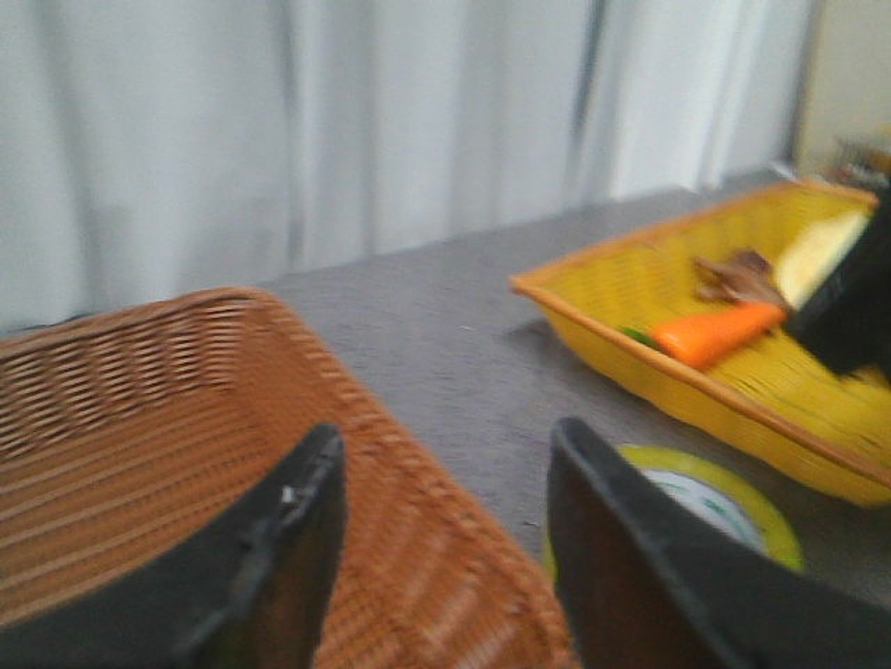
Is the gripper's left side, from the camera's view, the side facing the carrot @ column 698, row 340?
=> no
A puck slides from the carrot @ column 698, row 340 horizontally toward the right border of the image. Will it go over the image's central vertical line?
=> no
